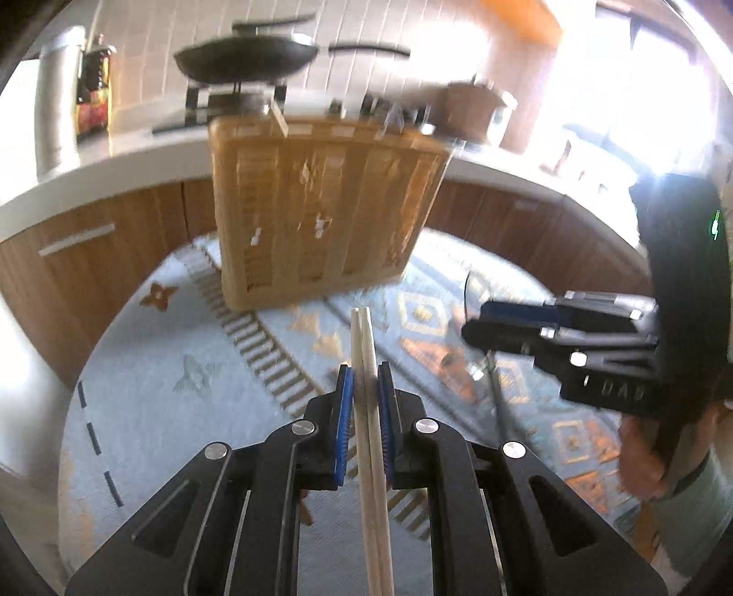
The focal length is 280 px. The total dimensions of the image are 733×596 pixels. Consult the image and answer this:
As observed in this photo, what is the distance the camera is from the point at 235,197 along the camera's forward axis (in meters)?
0.154

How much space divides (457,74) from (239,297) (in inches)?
49.04

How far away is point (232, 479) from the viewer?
0.061m

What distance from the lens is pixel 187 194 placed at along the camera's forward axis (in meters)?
0.281

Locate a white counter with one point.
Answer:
[114,160]

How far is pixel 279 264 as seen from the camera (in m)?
0.211

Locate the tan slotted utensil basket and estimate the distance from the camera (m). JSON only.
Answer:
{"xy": [320, 206], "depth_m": 0.188}

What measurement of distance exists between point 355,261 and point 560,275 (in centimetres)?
91.7

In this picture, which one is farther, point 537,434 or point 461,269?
point 461,269

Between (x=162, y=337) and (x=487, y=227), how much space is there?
0.712 m

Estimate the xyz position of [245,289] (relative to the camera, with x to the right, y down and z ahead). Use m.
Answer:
(-0.097, -0.011, 0.213)

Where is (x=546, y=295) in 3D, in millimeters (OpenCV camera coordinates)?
(274, -14, 364)

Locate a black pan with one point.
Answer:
(247,57)

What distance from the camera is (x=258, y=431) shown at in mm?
159

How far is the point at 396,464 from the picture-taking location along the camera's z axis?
0.069m

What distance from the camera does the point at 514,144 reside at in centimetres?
111.8

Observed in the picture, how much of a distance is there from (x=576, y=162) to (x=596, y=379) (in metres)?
1.604

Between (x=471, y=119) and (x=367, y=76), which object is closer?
(x=367, y=76)

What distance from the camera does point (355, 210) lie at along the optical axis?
8.07 inches

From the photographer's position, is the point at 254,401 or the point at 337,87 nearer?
the point at 254,401
